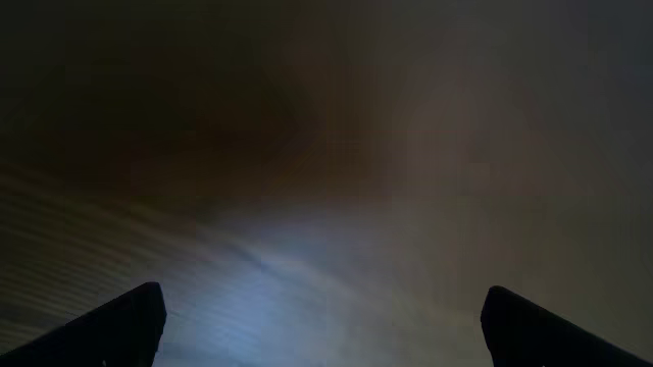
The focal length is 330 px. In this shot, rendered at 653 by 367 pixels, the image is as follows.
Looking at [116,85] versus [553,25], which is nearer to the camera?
[116,85]

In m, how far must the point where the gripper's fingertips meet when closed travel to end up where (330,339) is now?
0.141

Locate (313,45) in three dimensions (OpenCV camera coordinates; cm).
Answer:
(-0.4, -9.3, 22.1)

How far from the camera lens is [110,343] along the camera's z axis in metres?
0.077

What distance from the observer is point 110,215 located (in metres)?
0.194

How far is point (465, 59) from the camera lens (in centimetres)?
24.6

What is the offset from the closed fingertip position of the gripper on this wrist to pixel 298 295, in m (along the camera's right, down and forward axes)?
(-0.014, 0.037, 0.119)

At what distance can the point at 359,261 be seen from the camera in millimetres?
226

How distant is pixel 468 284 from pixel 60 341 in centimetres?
24.5

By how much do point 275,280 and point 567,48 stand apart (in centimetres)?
29.3

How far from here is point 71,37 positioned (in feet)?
0.623

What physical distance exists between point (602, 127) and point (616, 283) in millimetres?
131

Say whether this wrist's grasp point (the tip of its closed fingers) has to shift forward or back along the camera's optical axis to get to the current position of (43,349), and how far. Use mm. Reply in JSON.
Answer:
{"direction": "back", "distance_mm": 34}

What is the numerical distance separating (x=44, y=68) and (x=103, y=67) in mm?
30

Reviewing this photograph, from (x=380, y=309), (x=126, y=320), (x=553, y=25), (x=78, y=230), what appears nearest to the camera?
(x=126, y=320)

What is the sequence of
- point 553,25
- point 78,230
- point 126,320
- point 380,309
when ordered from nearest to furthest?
point 126,320 < point 78,230 < point 380,309 < point 553,25

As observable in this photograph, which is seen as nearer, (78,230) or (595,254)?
(78,230)

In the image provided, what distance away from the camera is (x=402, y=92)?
0.771 ft

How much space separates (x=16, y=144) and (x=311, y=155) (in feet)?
0.553

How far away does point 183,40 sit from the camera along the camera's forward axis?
0.203m

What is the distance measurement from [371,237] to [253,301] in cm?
8.9

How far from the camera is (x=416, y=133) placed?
9.33 inches

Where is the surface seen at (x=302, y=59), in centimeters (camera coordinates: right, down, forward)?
(-1.1, -8.3, 22.0)

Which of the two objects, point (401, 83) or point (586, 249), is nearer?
point (401, 83)

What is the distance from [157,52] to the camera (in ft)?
0.656

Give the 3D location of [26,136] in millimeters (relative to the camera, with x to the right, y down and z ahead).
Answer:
(-165, -27, 185)

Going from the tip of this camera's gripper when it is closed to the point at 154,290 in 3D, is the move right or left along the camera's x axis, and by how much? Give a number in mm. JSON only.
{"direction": "left", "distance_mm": 48}
